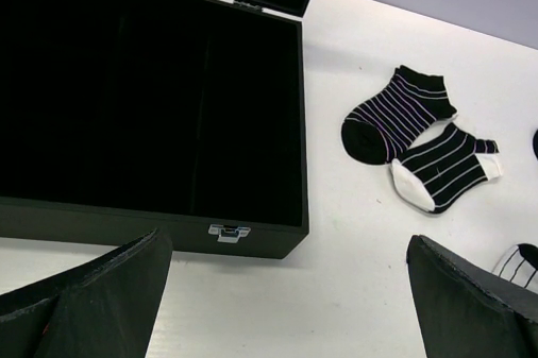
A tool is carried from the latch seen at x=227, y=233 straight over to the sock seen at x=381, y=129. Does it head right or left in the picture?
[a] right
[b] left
a
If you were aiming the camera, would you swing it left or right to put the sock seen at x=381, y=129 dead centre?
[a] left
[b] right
b
